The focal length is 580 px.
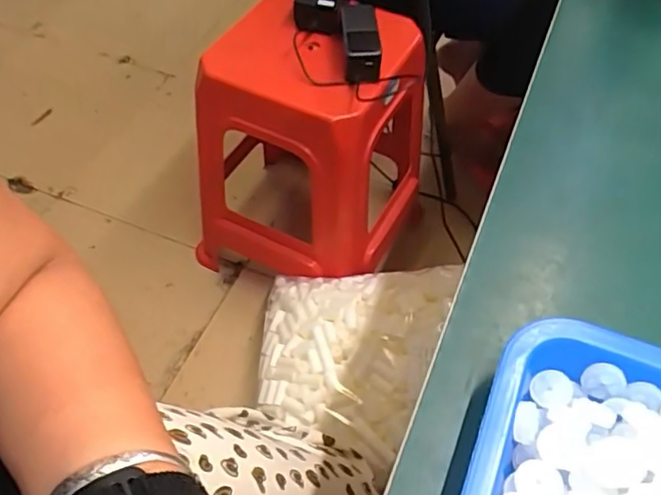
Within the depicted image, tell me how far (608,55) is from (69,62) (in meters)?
1.764

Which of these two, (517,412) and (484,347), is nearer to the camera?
(517,412)

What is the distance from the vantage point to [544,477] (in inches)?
10.76

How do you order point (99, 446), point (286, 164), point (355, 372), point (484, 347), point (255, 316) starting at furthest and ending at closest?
point (286, 164), point (255, 316), point (355, 372), point (484, 347), point (99, 446)

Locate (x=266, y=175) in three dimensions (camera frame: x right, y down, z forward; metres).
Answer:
(-0.174, -0.190, 1.573)

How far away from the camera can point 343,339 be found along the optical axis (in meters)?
0.956

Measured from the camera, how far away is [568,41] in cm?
53.2

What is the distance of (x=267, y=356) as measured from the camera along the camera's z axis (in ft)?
3.295

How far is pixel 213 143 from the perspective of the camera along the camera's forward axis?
1.063m

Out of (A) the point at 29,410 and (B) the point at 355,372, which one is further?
(B) the point at 355,372

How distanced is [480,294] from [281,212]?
1116mm

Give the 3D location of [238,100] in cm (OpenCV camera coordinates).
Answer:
(-15.0, -23.6, 96.0)

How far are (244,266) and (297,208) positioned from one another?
236 mm

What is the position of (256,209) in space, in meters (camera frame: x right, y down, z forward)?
(-0.189, -0.096, 1.484)

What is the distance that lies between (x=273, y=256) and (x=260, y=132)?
0.907 ft

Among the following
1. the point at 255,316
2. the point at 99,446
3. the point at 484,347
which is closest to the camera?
the point at 99,446

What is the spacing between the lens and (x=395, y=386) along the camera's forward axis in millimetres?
886

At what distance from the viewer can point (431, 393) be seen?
32.6cm

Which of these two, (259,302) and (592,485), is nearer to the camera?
(592,485)

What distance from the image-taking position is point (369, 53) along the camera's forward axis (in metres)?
0.918

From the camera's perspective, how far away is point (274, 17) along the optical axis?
115.5 centimetres

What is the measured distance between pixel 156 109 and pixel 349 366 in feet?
3.905

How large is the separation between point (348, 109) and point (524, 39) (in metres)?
0.510
